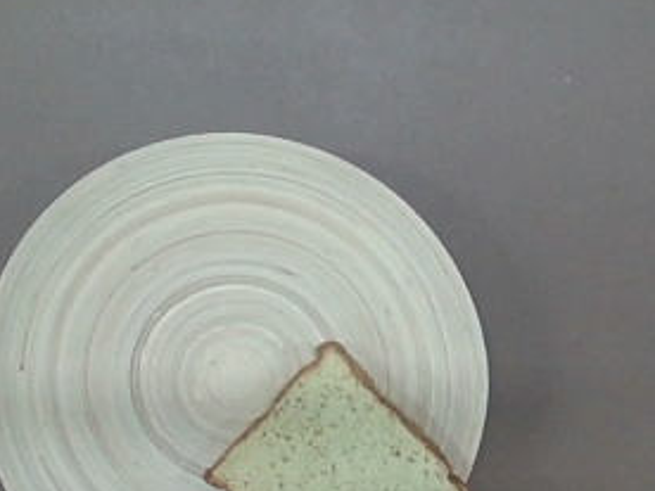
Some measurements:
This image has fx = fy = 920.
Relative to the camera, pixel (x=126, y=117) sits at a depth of 0.567 m.
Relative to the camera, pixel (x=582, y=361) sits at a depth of 0.581 m.
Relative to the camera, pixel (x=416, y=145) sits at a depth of 0.572 m.
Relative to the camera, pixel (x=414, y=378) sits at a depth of 0.555 m.
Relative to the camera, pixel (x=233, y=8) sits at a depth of 0.564 m.
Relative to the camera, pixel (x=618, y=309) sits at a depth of 0.579 m.
